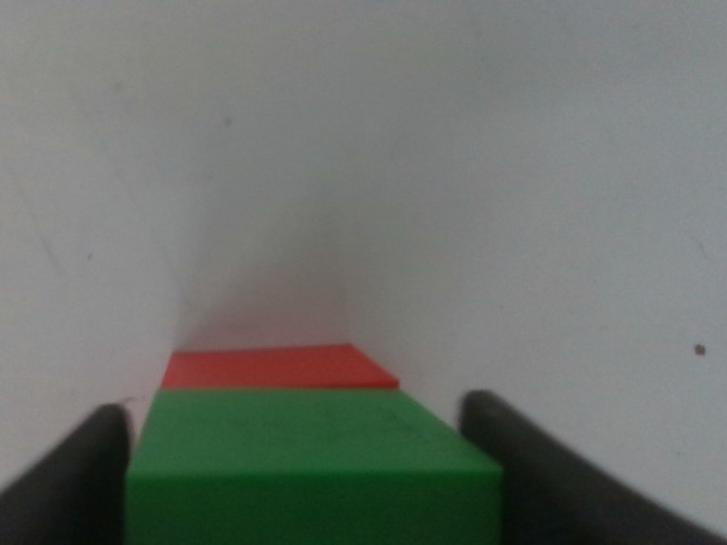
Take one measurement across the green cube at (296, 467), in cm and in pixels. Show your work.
Real size: about 5.3 cm
Opposite edges: (129, 467), (499, 467)
Apparent size = 499 - 129 = 370 px
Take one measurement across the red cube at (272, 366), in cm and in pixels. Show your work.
Real size: about 5.5 cm
Opposite edges: (168, 366), (380, 366)
Apparent size = 380 - 168 = 212 px
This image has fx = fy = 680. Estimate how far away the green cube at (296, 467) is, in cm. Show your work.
Depth = focal length * real size / apparent size = 680 * 5.3 / 370 = 9.7 cm
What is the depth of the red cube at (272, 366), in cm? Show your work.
Depth = focal length * real size / apparent size = 680 * 5.5 / 212 = 17.6 cm
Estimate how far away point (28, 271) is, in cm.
18.0
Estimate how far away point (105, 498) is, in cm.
9.7
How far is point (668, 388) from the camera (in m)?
0.19
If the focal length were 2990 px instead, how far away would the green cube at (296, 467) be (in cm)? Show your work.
Depth = focal length * real size / apparent size = 2990 * 5.3 / 370 = 42.8 cm
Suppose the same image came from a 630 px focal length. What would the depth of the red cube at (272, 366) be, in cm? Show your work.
Depth = focal length * real size / apparent size = 630 * 5.5 / 212 = 16.3 cm
